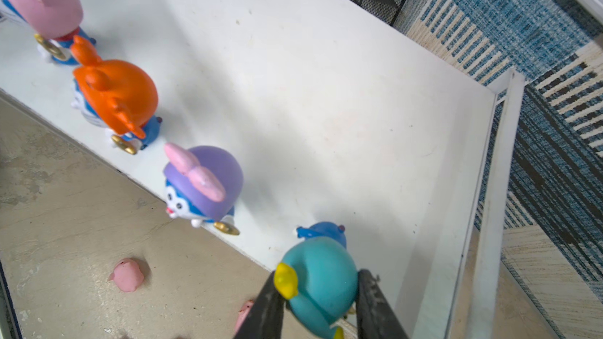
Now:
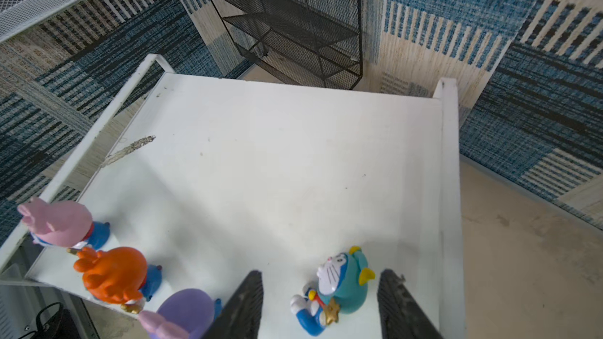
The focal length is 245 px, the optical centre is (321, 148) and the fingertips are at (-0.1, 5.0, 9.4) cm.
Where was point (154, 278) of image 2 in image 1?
[151, 127]
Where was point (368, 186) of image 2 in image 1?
[413, 138]
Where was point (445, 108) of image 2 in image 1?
[508, 101]
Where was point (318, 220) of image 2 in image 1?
[357, 147]
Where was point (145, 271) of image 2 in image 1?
[154, 110]
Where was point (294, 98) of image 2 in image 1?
[351, 18]
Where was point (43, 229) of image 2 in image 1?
out of view
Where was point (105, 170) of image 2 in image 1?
out of view
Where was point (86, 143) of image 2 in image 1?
out of view
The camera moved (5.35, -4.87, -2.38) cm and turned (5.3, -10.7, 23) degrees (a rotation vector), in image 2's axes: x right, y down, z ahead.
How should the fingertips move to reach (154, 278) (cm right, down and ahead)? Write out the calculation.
In image 1: (151, 127)
Lens distortion: small, but non-square pixels can throw off triangulation
Depth: about 16.0 cm
Right of the camera: about -10.9 cm
Down from the camera: about 8.0 cm
From the fingertips = (right, down, depth) - fingertips = (-10.9, 8.0, 16.0) - (-0.1, 5.0, 9.4) = (-10.8, 3.0, 6.6) cm
Between the fingers? no
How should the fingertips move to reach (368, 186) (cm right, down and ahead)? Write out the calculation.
In image 1: (413, 138)
Lens distortion: small
Corrected for the turn = (413, 138) rotated by (-5.3, 10.7, -23) degrees = (460, 113)
Parallax in x = 460 - 368 = 92 px
Pixels from centre = 460 - 321 = 139 px
Depth = (focal length * move right - pixels from centre * move ahead) / parallax = (245 * 5.35 - 139 * (-2.38)) / 92 = (1310.75 - (-330.82)) / 92 = 1641.57 / 92 = 17.8 cm
Right of the camera: about 3.5 cm
Down from the camera: about 2.6 cm
From the fingertips = (right, down, depth) - fingertips = (3.5, 2.6, 17.8) - (-0.1, 5.0, 9.4) = (3.6, -2.4, 8.4) cm
Between the fingers? no
